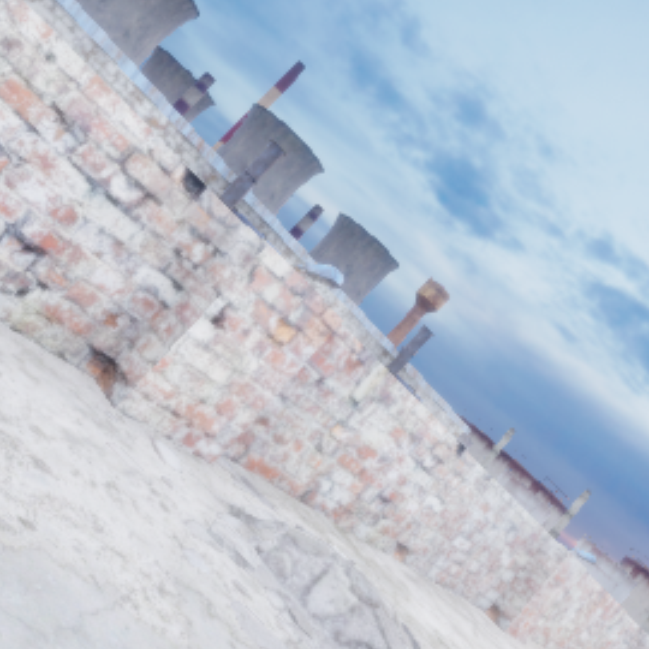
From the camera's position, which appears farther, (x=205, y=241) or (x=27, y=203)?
(x=205, y=241)

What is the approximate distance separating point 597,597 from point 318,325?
604 centimetres

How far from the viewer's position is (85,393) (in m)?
2.66

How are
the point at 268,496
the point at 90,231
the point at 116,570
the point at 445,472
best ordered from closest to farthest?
the point at 116,570 → the point at 90,231 → the point at 268,496 → the point at 445,472

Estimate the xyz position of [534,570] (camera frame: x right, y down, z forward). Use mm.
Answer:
(1671, 1919, 6243)

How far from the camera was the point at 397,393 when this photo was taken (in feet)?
13.4

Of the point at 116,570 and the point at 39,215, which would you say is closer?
the point at 116,570

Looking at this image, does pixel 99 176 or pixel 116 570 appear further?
pixel 99 176

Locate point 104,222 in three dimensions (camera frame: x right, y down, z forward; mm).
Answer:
(-740, -355, 2592)

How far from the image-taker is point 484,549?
18.7ft

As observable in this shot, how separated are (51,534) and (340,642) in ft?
3.89

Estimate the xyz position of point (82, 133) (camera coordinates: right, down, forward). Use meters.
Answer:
(-0.76, -0.61, 2.39)

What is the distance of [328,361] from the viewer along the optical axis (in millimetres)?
3632

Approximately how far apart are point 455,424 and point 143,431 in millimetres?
41784

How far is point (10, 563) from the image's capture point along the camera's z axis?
1.40m

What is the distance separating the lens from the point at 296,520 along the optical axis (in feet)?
11.9

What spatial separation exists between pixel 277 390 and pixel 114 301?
0.80 m

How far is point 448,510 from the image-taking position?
507cm

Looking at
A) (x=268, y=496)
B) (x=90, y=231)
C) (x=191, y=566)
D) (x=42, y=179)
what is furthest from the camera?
(x=268, y=496)

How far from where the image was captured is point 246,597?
221 cm

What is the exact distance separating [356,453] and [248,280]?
1.63 m

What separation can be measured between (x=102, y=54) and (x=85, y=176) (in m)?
21.4

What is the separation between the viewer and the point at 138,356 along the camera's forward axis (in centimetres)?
284
